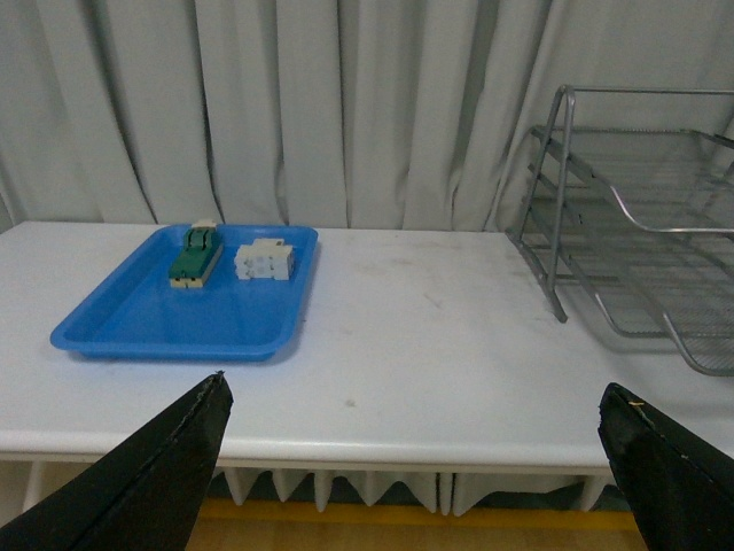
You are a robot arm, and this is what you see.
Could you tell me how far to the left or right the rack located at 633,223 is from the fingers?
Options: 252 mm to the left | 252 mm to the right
252 mm to the right
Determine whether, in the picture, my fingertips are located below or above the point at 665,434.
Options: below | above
above
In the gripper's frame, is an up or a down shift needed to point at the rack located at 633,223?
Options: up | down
down
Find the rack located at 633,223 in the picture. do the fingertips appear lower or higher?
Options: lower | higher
lower
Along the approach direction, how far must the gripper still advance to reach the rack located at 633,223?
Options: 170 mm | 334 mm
334 mm
